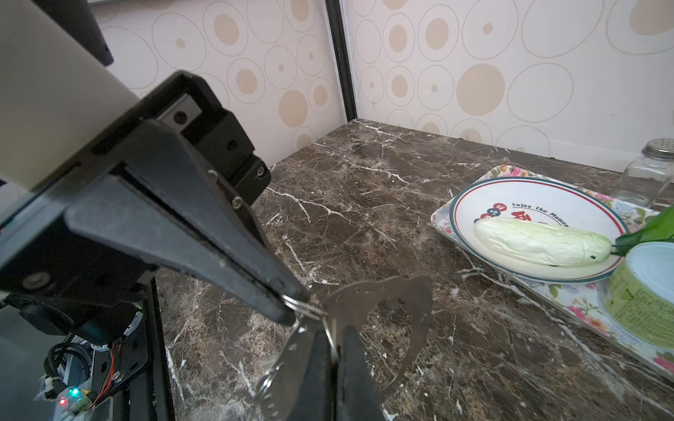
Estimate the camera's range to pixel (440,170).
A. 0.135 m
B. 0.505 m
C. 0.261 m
B. 0.505 m
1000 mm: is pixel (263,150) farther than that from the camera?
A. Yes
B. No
B. No
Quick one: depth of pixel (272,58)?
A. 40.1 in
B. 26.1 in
B. 26.1 in
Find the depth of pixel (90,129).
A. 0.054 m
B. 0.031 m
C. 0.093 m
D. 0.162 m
C. 0.093 m
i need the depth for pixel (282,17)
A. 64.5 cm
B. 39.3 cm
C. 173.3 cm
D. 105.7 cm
A. 64.5 cm
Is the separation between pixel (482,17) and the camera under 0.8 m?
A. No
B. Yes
B. Yes
